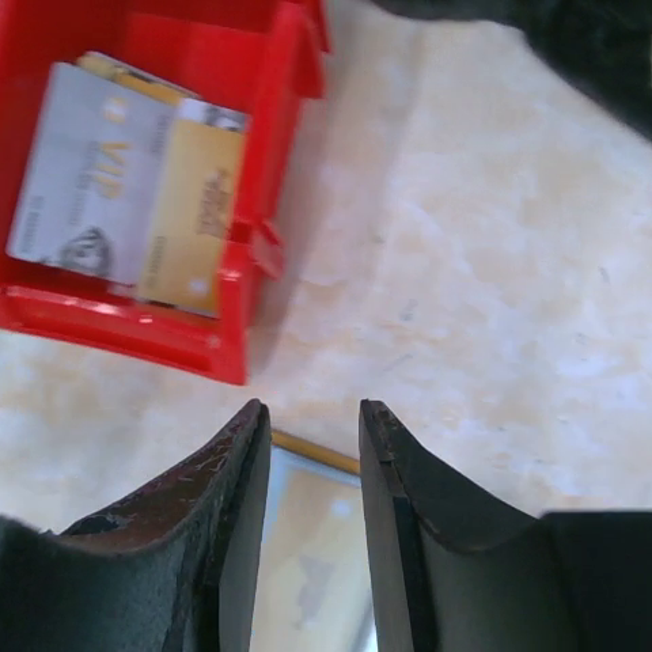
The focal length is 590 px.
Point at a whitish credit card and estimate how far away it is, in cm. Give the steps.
Location: (88, 190)
Endpoints: (72, 269), (117, 85)
Size in the image = √((117 − 72)² + (269 − 85)²) = 189 px
True size ≈ 8.4 cm
Distance = focal length × true size ÷ size in the image = 590 × 8.4 ÷ 189 = 26.2 cm
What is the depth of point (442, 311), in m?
0.275
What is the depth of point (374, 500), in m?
0.111
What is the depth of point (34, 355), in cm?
29.0
